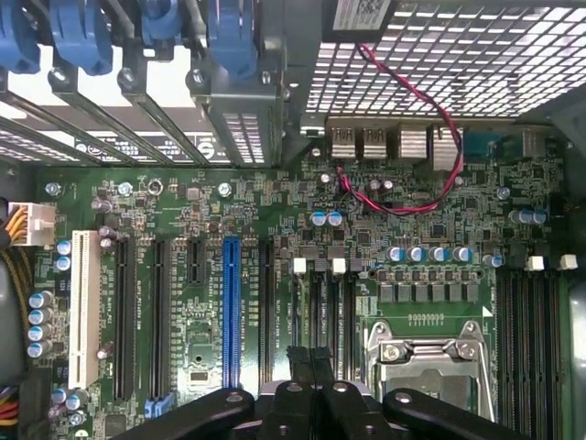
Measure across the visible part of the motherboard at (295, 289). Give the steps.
Physical size ≈ 28.5 cm
Edges: (52, 298), (532, 281)
Apparent size = √((532 − 52)² + (298 − 281)²) = 480 px
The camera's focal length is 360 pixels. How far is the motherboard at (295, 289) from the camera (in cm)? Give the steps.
Depth = focal length × physical size / apparent size = 360 × 28.5 / 480 = 21.4 cm
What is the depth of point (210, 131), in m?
0.14
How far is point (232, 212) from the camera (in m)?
0.21
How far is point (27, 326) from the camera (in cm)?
20.3
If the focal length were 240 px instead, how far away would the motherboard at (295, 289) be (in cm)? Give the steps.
Depth = focal length × physical size / apparent size = 240 × 28.5 / 480 = 14.2 cm
